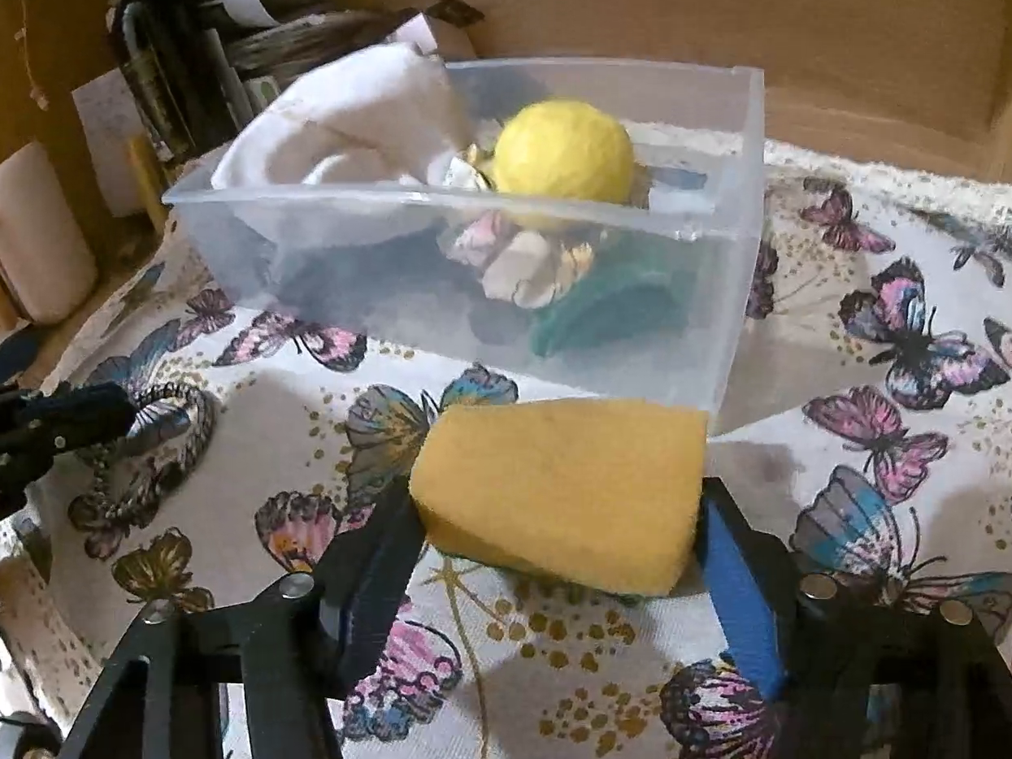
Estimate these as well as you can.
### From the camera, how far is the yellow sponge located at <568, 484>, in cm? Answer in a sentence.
The camera sees the yellow sponge located at <568, 484> at a depth of 10.6 cm.

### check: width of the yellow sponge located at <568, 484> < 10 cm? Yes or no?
yes

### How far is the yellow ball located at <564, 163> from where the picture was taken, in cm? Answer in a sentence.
The camera is separated from the yellow ball located at <564, 163> by 15.0 cm.

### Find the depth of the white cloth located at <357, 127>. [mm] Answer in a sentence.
Seen from the camera, the white cloth located at <357, 127> lies at a depth of 172 mm.

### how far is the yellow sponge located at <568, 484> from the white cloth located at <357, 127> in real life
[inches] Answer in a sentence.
The straight-line distance between the white cloth located at <357, 127> and the yellow sponge located at <568, 484> is 6.3 in.

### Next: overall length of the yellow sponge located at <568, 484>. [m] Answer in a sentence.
The physical length of the yellow sponge located at <568, 484> comes to roughly 0.064 m.

